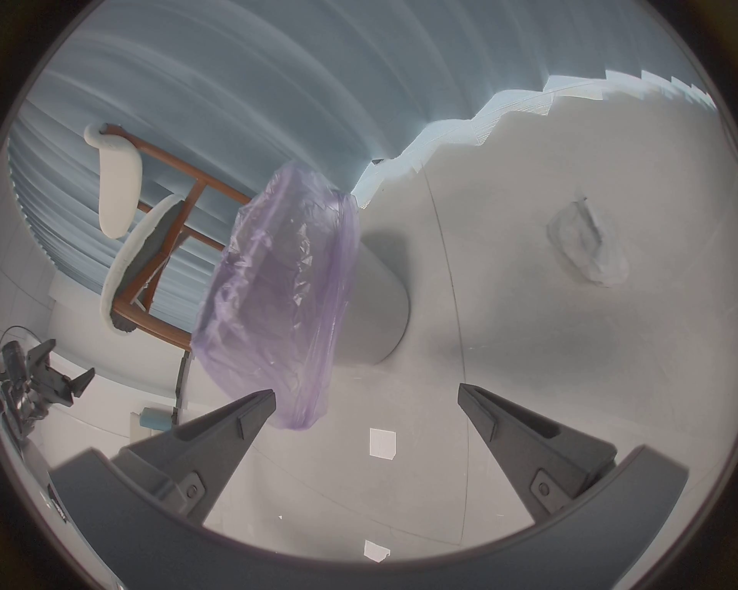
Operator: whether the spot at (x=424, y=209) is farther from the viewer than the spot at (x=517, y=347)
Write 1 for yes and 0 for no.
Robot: 1
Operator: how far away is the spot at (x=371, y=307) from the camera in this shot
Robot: roughly 9.5 in
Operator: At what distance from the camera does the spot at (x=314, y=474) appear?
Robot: roughly 11.4 in
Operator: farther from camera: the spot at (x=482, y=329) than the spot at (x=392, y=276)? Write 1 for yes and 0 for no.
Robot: 0
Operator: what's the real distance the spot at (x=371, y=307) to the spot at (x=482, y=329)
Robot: roughly 5.7 in
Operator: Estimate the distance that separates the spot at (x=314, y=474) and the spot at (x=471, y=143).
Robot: roughly 30.1 in
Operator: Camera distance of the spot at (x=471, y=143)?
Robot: roughly 13.7 in
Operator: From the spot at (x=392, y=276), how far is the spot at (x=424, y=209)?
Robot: roughly 6.8 in
